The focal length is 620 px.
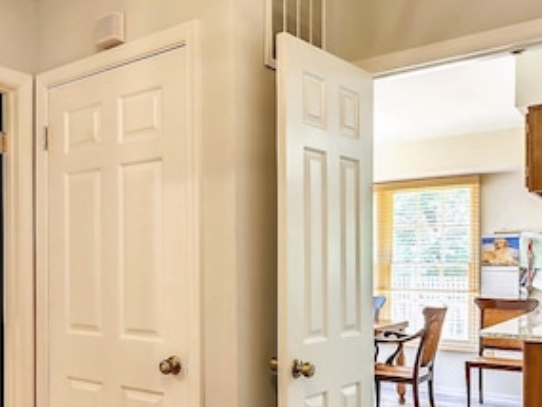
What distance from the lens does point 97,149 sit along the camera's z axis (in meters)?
2.48

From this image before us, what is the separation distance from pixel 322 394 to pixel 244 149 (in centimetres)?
93

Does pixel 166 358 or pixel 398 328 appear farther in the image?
pixel 398 328

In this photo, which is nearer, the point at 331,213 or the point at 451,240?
the point at 331,213

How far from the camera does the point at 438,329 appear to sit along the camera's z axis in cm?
533

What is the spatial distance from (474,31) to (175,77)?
1.12m

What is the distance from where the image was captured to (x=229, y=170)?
217 centimetres

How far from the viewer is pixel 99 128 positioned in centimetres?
248

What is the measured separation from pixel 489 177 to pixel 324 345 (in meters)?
4.96

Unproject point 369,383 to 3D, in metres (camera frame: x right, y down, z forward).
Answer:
(0.40, 0.75, 2.61)

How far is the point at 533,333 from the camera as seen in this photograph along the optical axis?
141 inches

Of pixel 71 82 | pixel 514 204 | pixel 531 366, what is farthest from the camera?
pixel 514 204

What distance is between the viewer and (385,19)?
275 cm

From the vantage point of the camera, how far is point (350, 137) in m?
2.56

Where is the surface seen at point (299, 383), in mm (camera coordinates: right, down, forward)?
(92, 617, 2127)

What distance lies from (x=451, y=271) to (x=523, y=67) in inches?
122

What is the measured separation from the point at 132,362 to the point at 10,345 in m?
0.67

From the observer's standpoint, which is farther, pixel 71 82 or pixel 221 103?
pixel 71 82

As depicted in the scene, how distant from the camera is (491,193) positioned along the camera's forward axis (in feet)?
22.2

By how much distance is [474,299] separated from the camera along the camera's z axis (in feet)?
21.2

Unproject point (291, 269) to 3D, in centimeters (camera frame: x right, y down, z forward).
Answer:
(6, 22, 213)

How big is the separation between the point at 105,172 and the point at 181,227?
1.49ft

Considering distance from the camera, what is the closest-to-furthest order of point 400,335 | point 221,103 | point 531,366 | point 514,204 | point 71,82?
point 221,103
point 71,82
point 531,366
point 400,335
point 514,204
